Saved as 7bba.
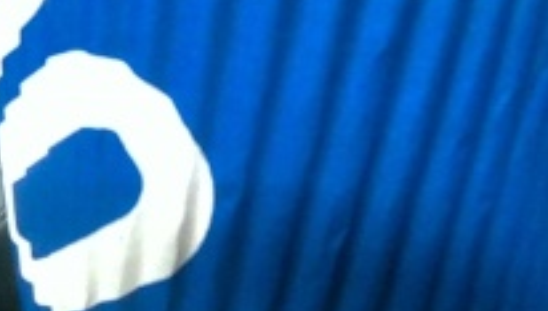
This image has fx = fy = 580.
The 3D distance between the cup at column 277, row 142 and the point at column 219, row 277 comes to 1.5 cm.
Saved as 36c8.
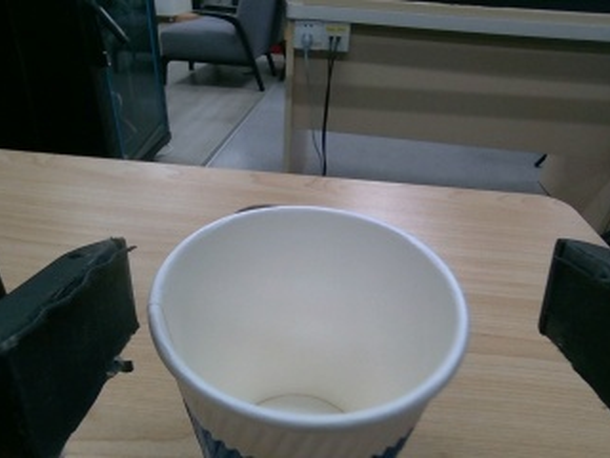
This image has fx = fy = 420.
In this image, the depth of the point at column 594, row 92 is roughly 127.9 cm.
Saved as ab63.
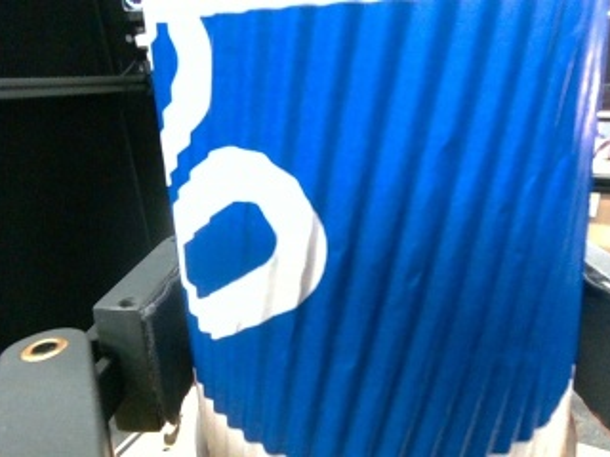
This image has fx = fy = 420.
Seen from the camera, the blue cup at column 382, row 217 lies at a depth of 5.2 cm.
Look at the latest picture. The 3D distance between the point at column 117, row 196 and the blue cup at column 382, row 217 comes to 122.9 cm.
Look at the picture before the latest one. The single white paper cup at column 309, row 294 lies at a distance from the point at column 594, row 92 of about 150.7 cm.
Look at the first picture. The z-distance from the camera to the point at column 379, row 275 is 5.8 cm.
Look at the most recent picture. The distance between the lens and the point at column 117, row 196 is 116.3 cm.
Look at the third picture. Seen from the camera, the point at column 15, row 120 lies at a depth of 91.4 cm.
